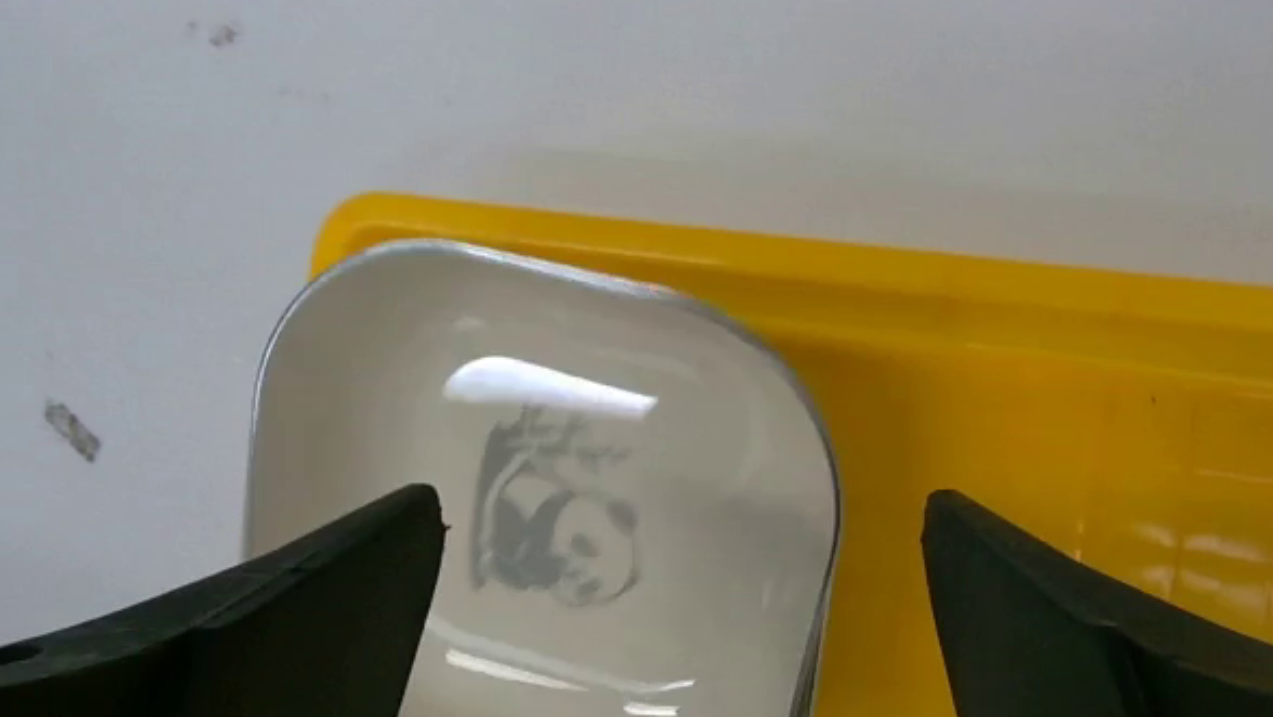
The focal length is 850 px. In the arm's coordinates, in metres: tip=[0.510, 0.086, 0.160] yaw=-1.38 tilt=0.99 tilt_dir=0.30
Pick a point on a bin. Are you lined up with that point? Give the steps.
Bin: at (1042, 403)
Spot straight below the gripper: (745, 501)
Error right in the picture ≈ 0.088 m
Error up in the picture ≈ 0.031 m
Picture right, in the arm's axes = (cos(yaw), sin(yaw)) = (cos(-1.38), sin(-1.38)) = (0.190, -0.982)
Picture up, in the arm's axes = (-sin(yaw), cos(yaw)) = (0.982, 0.190)
Move = error right * picture right + error up * picture up = 0.088 * (0.190, -0.982) + 0.031 * (0.982, 0.190) = (0.047, -0.081) m
Goal = tip + move = (0.510, 0.086) + (0.047, -0.081) = (0.557, 0.005) m
Length of the move = sqrt(0.047^2 + (-0.081)^2) = 0.094 m
Lined up (within 0.02 m)? 0.094 >= 0.02, so no
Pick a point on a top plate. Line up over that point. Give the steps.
Top plate: at (542, 620)
Spot straight below the gripper: (745, 501)
Error right in the picture ≈ -0.064 m
Error up in the picture ≈ -0.036 m
Picture right, in the arm's axes = (cos(yaw), sin(yaw)) = (cos(-1.38), sin(-1.38)) = (0.190, -0.982)
Picture up, in the arm's axes = (-sin(yaw), cos(yaw)) = (0.982, 0.190)
Move = error right * picture right + error up * picture up = -0.064 * (0.190, -0.982) + (-0.036) * (0.982, 0.190) = (-0.048, 0.056) m
Goal = tip + move = (0.510, 0.086) + (-0.048, 0.056) = (0.462, 0.142) m
Length of the move = sqrt((-0.048)^2 + 0.056^2) = 0.074 m
Lined up before moving (within 0.02 m)? 0.074 >= 0.02, so no
